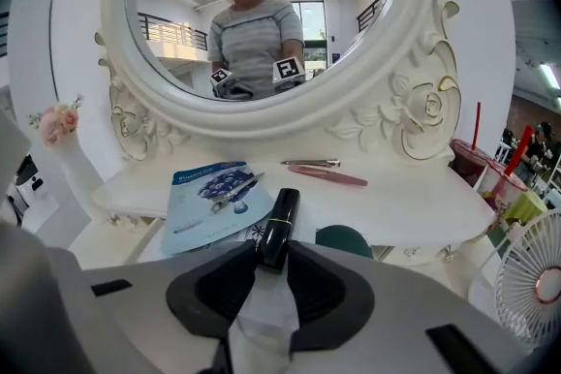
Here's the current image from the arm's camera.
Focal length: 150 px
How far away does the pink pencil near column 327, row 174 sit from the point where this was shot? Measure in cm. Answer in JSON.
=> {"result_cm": 18.3}
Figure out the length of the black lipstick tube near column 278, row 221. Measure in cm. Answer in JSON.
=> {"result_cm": 7.5}
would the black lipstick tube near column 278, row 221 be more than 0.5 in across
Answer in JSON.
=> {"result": true}
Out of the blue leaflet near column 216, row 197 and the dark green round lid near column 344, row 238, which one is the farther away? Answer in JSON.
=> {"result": "blue leaflet"}
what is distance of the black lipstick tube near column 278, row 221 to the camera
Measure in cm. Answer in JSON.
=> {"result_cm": 12.1}
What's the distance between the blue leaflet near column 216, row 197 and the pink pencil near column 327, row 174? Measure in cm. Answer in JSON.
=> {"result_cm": 14.0}
